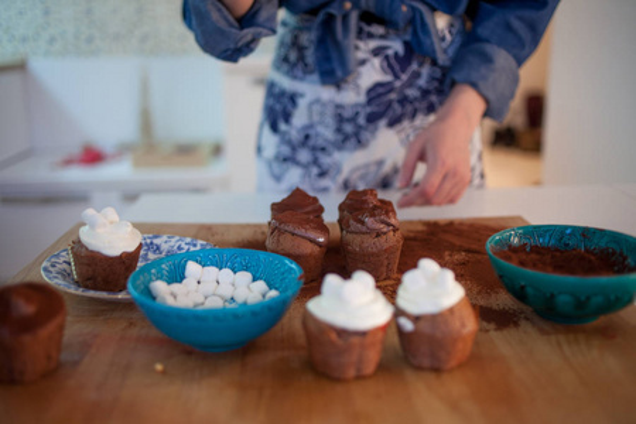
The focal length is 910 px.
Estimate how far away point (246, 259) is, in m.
0.830
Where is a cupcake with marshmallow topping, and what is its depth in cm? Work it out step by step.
Location: (434, 317)
Opposite edges: (421, 259), (445, 369)
Apparent size = sqrt((445 - 421)^2 + (369 - 259)^2) = 113 px
Physical size: about 8.9 cm
Depth = focal length * physical size / apparent size = 910 * 8.9 / 113 = 71.7 cm
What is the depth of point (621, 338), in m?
0.768
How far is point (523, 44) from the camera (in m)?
1.060
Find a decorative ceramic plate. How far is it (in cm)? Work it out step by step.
Location: (147, 255)
Opposite edges: (48, 281), (212, 245)
Apparent size = sqrt((212 - 48)^2 + (281 - 245)^2) = 168 px
Physical size: about 16.2 cm
Depth = focal length * physical size / apparent size = 910 * 16.2 / 168 = 87.8 cm
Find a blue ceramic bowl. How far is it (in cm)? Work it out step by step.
Location: (224, 318)
Opposite edges: (137, 305), (300, 287)
Apparent size = sqrt((300 - 137)^2 + (305 - 287)^2) = 164 px
Physical size: about 13.2 cm
Depth = focal length * physical size / apparent size = 910 * 13.2 / 164 = 73.2 cm
